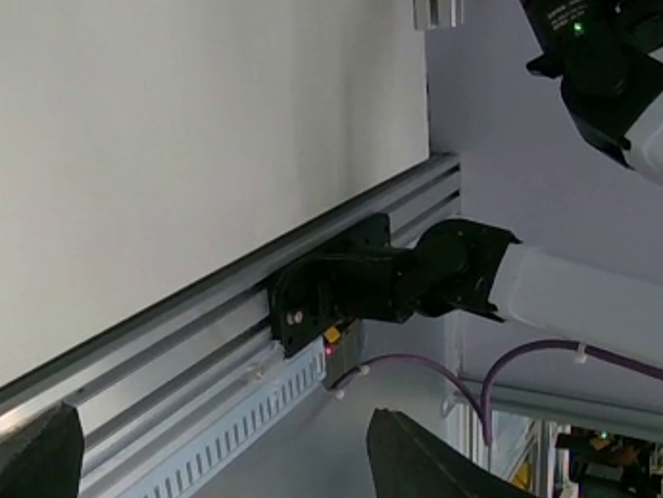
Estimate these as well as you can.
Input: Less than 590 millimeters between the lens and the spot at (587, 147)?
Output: No
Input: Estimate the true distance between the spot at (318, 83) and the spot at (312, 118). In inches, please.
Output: 1.1 inches
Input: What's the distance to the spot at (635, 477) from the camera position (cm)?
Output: 133.2 centimeters
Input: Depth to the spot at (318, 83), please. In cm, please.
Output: 61.0 centimeters
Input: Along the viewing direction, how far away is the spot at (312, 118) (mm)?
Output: 605 millimeters
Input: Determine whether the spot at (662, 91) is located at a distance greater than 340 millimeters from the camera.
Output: Yes
